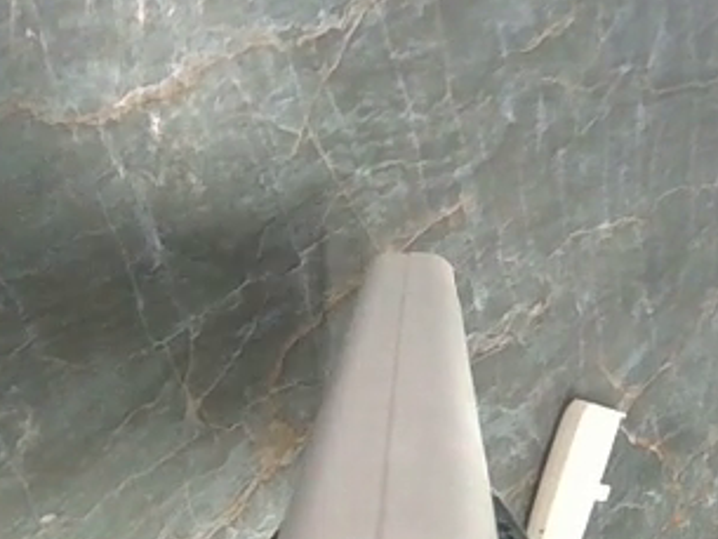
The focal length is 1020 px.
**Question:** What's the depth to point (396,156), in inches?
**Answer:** 8.1 inches

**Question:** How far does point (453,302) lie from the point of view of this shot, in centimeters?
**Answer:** 14.8 centimeters

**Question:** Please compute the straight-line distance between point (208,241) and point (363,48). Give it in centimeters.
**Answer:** 4.9 centimeters

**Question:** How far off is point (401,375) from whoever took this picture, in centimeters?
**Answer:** 11.2 centimeters

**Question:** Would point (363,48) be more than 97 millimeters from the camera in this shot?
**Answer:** yes

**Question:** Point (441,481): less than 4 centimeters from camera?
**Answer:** no

